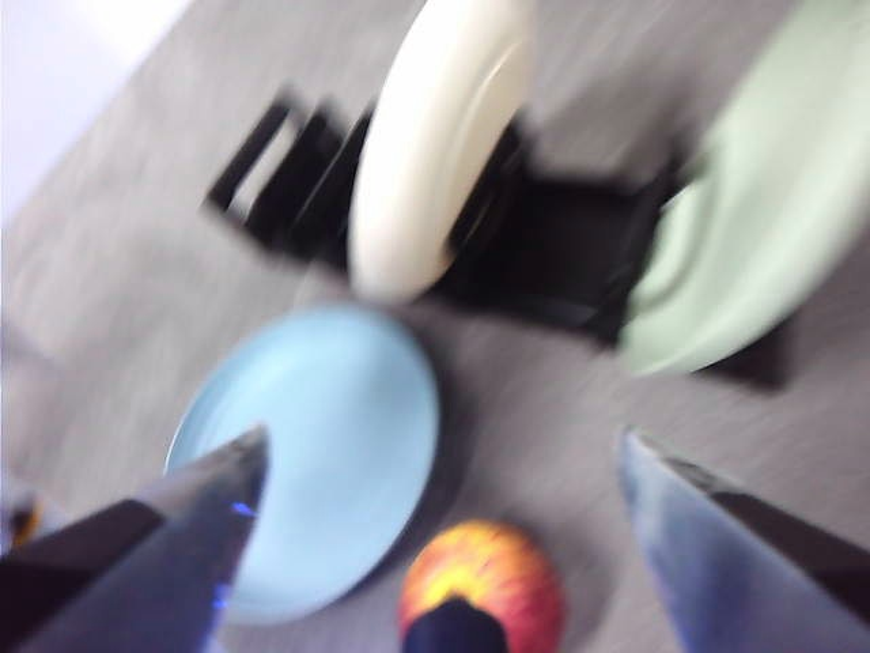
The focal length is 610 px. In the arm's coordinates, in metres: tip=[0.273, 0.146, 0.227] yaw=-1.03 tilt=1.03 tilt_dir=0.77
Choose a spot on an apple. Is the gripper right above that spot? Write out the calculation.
Apple: pixel (483, 587)
Spot straight below the gripper: (594, 621)
Offset right in the picture ~ -0.037 m
Offset up in the picture ~ 0.005 m
Picture right, in the arm's axes = (cos(yaw), sin(yaw)) = (cos(-1.03), sin(-1.03)) = (0.515, -0.857)
Picture up, in the arm's axes = (-sin(yaw), cos(yaw)) = (0.857, 0.515)
Move = offset right * picture right + offset up * picture up = -0.037 * (0.515, -0.857) + 0.005 * (0.857, 0.515) = (-0.015, 0.034) m
New position = tip + move = (0.273, 0.146) + (-0.015, 0.034) = (0.258, 0.180) m
Length of the move = sqrt((-0.015)**2 + 0.034**2) = 0.037 m
Lined up (within 0.02 m)? 0.037 >= 0.02, so no
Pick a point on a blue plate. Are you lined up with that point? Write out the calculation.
Blue plate: pixel (320, 441)
Spot straight below the gripper: (594, 621)
Offset right in the picture ~ -0.163 m
Offset up in the picture ~ 0.114 m
Picture right, in the arm's axes = (cos(yaw), sin(yaw)) = (cos(-1.03), sin(-1.03)) = (0.515, -0.857)
Picture up, in the arm's axes = (-sin(yaw), cos(yaw)) = (0.857, 0.515)
Move = offset right * picture right + offset up * picture up = -0.163 * (0.515, -0.857) + 0.114 * (0.857, 0.515) = (0.014, 0.198) m
New position = tip + move = (0.273, 0.146) + (0.014, 0.198) = (0.287, 0.344) m
Length of the move = sqrt(0.014**2 + 0.198**2) = 0.198 m
Lined up (within 0.02 m)? 0.198 >= 0.02, so no
